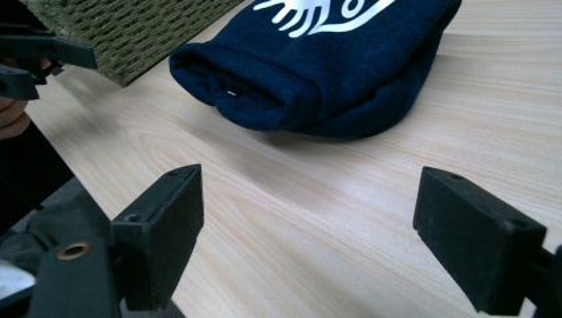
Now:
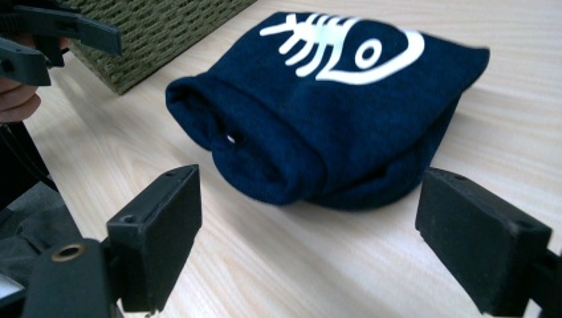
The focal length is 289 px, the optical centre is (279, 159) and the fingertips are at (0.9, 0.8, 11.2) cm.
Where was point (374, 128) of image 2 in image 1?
[363, 60]
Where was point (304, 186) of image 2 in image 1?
[300, 102]
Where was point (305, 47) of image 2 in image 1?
[296, 14]
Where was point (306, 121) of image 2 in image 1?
[300, 59]
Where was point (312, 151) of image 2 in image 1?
[306, 80]
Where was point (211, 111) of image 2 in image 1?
[212, 74]
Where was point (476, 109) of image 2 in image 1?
[456, 49]
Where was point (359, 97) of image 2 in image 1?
[348, 40]
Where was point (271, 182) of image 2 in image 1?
[270, 109]
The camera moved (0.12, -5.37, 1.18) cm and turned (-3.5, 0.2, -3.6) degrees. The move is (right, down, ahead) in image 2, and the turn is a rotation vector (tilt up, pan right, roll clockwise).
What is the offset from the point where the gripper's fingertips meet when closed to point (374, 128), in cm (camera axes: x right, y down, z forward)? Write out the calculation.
In image 1: (363, 60)
Lens distortion: small
With the camera's turn undone = (363, 60) rotated by (3.5, -0.2, 3.6) degrees = (371, 46)
Shift in y = 46 − 128 = -82 px
Pixels from centre = 46 − 159 = -113 px
Depth = (focal length × move down − pixels from centre × move ahead) / shift = (289 × (-5.37) − (-113) × 1.18) / (-82) = (-1551.93 − (-133.34)) / (-82) = -1418.59 / (-82) = 17.3 cm
Right of the camera = (x − centre x) × depth / focal length = (374 − 279) × 17.3 / 289 = 5.7 cm
Down from the camera = (y − centre y) × depth / focal length = (128 − 159) × 17.3 / 289 = -1.9 cm
Offset = (right, down, depth) − fingertips = (5.7, -1.9, 17.3) − (0.9, 0.8, 11.2) = (4.8, -2.7, 6.1) cm
Between the fingers? no
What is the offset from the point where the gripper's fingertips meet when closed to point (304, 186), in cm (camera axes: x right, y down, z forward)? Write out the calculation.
In image 1: (300, 102)
Lens distortion: small
With the camera's turn undone = (300, 102) rotated by (3.5, -0.2, 3.6) degrees = (303, 85)
Shift in y = 85 − 186 = -101 px
Pixels from centre = 85 − 159 = -74 px
Depth = (focal length × move down − pixels from centre × move ahead) / shift = (289 × (-5.37) − (-74) × 1.18) / (-101) = (-1551.93 − (-87.32)) / (-101) = -1464.61 / (-101) = 14.5 cm
Right of the camera = (x − centre x) × depth / focal length = (304 − 279) × 14.5 / 289 = 1.3 cm
Down from the camera = (y − centre y) × depth / focal length = (186 − 159) × 14.5 / 289 = 1.4 cm
Offset = (right, down, depth) − fingertips = (1.3, 1.4, 14.5) − (0.9, 0.8, 11.2) = (0.4, 0.6, 3.3) cm
Between the fingers? no
